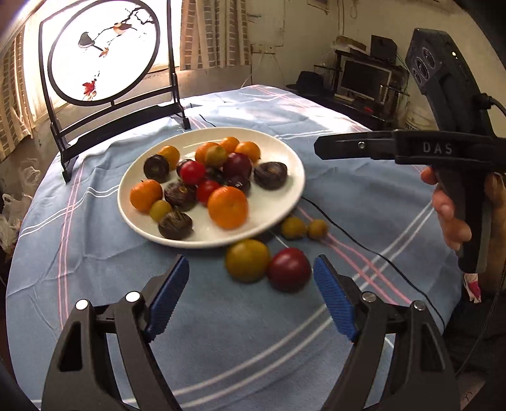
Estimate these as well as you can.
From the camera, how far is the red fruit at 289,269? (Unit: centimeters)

About 15.1 centimetres

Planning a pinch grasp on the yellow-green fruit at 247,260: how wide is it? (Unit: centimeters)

About 3.7 centimetres

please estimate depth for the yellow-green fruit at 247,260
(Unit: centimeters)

About 15.9 centimetres

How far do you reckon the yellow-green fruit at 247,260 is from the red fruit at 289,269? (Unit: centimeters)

About 3.6 centimetres

